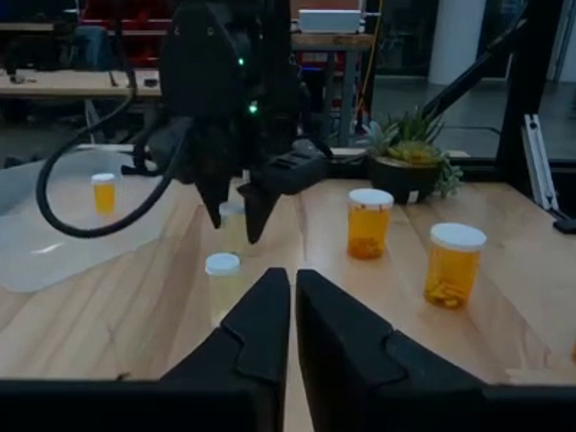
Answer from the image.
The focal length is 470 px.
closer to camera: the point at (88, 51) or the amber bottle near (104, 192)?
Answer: The amber bottle near (104, 192).
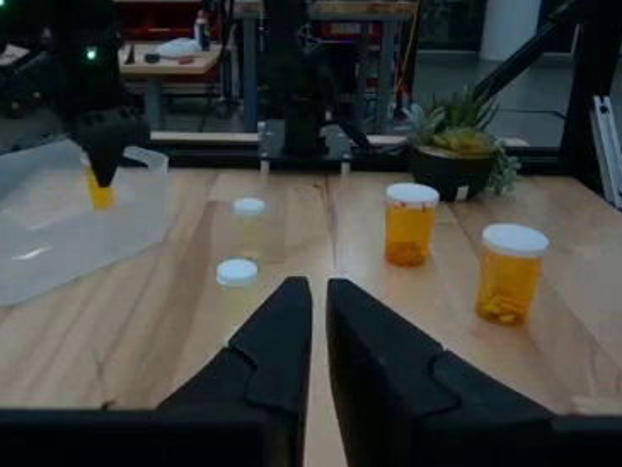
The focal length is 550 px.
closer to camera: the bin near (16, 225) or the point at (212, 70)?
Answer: The bin near (16, 225).
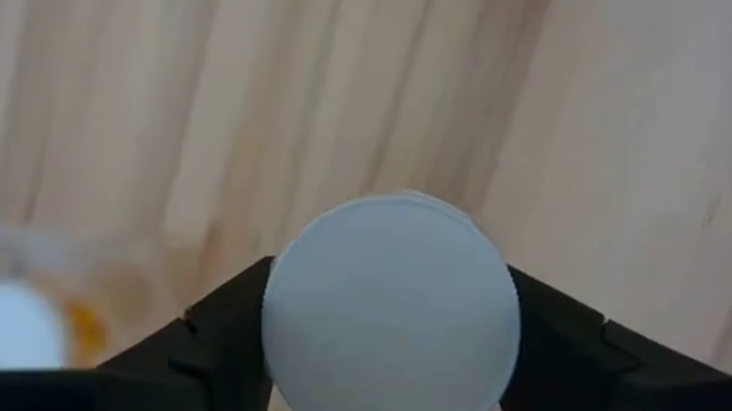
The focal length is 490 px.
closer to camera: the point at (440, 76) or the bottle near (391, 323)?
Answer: The bottle near (391, 323).
